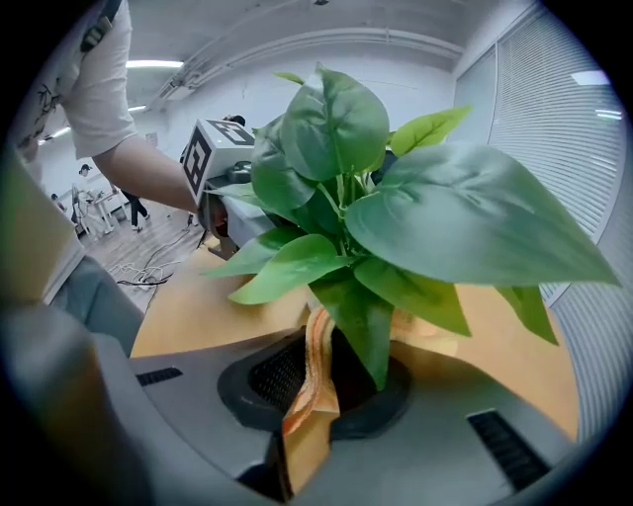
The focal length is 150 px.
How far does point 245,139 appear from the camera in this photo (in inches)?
4.96

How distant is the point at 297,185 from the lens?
3.08 inches

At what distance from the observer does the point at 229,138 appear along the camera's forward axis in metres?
0.109

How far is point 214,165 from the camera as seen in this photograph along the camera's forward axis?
10.2 centimetres

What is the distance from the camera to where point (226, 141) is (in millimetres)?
103

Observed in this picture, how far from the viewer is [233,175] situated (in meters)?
0.118

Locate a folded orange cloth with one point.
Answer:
[308,390]

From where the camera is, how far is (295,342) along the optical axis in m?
0.086
